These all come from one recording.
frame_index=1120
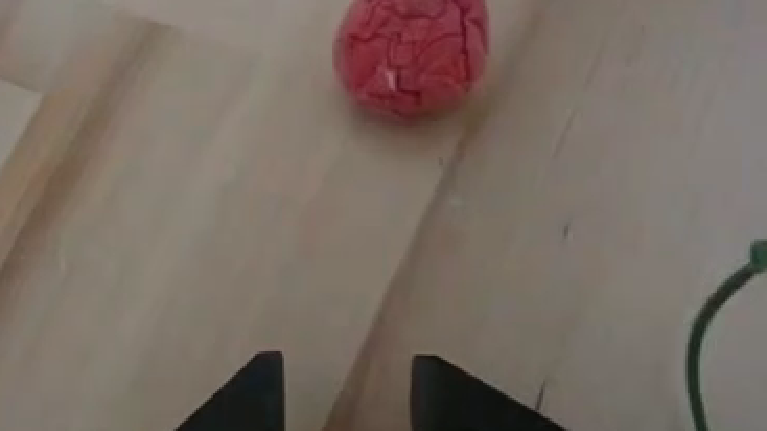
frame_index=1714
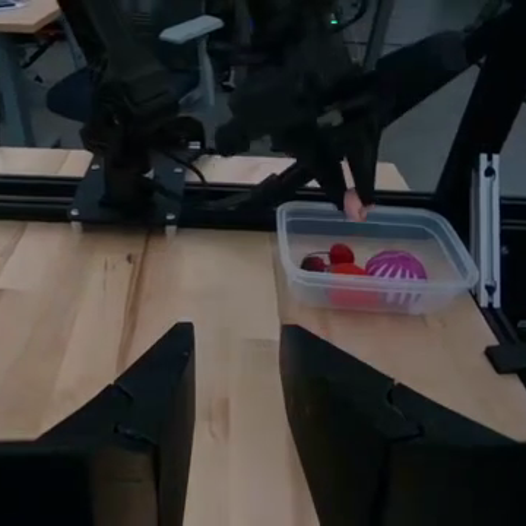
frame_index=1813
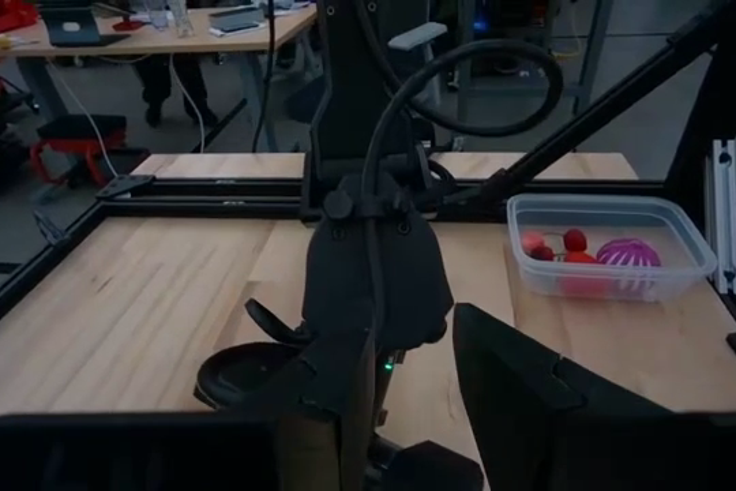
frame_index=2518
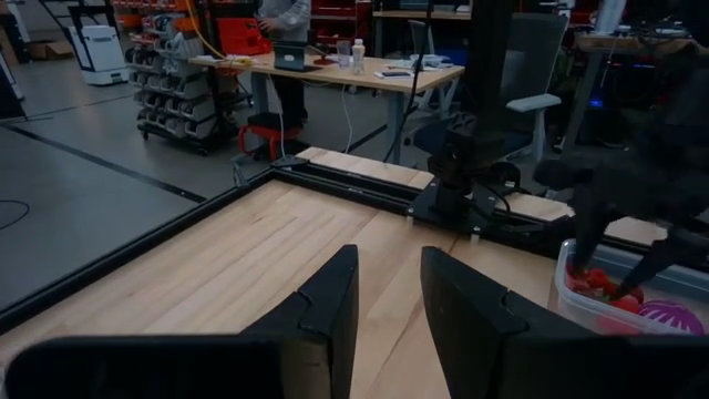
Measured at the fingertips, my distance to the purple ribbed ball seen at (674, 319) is 42.4 cm.
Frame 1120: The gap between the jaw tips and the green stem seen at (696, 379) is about 5.9 cm.
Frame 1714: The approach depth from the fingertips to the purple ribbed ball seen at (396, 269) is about 31.2 cm.
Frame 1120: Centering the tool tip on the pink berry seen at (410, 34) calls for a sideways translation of 1.2 cm right.
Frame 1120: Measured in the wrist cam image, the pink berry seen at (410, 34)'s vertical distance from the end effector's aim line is 5.4 cm up.
